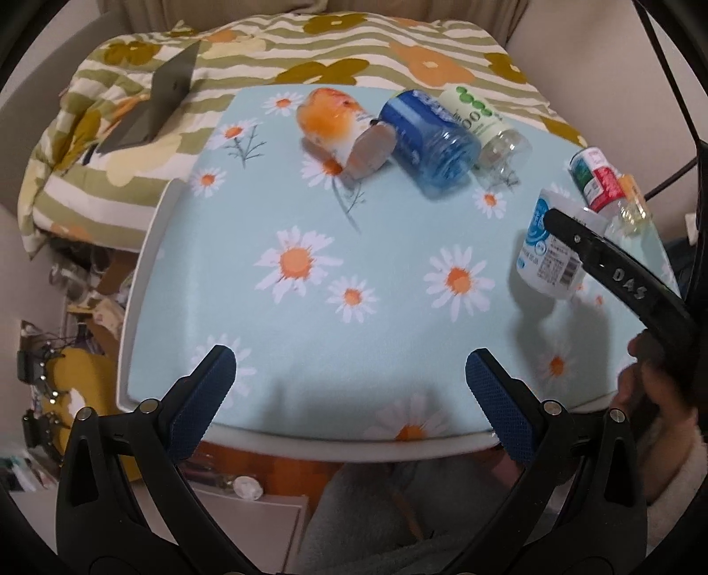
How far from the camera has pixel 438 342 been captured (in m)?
0.20

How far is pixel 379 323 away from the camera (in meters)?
0.20

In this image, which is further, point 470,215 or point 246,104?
point 246,104

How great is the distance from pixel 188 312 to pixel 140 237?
0.56m

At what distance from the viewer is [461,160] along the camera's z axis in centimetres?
22.3

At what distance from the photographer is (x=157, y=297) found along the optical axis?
0.17 metres

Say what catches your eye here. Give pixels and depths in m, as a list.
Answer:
- laptop (154, 105): 0.435 m

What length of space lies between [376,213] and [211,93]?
0.72 m

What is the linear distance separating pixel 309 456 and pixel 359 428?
0.04m

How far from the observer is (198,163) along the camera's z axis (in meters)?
0.24

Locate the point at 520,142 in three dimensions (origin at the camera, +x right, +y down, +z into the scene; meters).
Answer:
(0.176, -0.135, 0.225)

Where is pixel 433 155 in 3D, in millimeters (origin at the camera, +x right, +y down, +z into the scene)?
(68, -96, 207)

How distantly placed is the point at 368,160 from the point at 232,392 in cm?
22.0

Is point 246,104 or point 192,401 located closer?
point 192,401

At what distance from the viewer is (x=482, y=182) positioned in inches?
10.18

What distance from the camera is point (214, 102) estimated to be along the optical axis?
1.822ft

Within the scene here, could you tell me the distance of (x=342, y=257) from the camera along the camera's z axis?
0.22 meters

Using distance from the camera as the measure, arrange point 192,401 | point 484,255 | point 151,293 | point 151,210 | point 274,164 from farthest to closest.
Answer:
point 151,210 > point 274,164 > point 484,255 > point 151,293 > point 192,401
